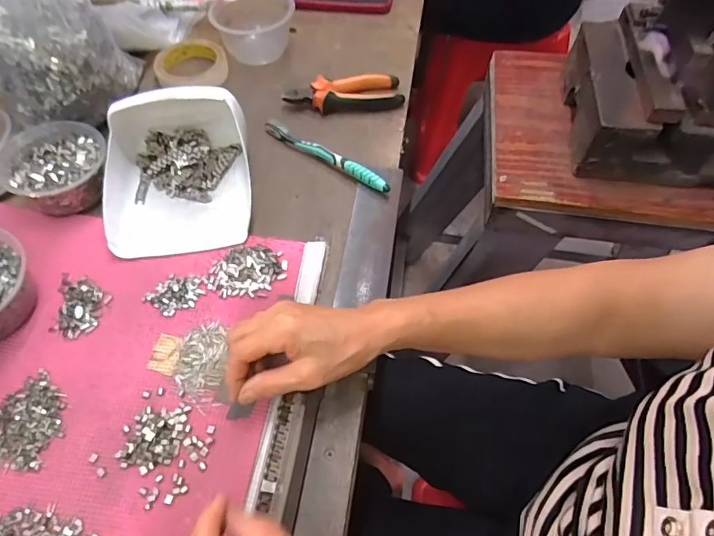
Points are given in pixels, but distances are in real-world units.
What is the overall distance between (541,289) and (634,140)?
267 millimetres

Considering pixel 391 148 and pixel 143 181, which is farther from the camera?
pixel 391 148

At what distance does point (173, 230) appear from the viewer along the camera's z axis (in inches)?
19.44

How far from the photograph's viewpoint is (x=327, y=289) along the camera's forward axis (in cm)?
46.9

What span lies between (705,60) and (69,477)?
71.2 cm

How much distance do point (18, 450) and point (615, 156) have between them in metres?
0.673

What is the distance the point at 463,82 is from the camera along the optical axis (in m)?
1.472

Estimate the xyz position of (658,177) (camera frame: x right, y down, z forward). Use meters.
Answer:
(0.357, -0.108, 0.585)

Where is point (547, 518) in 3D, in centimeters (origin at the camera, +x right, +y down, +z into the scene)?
(16.7, 22.1, 42.2)

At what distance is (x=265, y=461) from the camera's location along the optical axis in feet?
1.175

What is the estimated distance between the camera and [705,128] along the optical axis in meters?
0.535

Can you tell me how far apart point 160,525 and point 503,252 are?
52.7 cm

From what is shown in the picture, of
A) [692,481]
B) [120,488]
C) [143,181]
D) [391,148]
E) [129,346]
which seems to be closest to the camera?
[692,481]

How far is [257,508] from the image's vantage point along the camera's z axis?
0.340m

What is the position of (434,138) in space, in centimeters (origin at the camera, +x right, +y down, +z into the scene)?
(26.4, -45.1, 165.3)

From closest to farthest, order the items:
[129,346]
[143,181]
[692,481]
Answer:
1. [692,481]
2. [129,346]
3. [143,181]

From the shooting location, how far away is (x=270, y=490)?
1.145ft

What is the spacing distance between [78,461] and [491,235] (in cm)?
54.0

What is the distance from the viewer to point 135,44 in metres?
0.625

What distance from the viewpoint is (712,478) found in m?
0.263

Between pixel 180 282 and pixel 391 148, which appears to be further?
pixel 391 148

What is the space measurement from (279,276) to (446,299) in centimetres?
16.5

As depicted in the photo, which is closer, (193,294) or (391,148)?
(193,294)
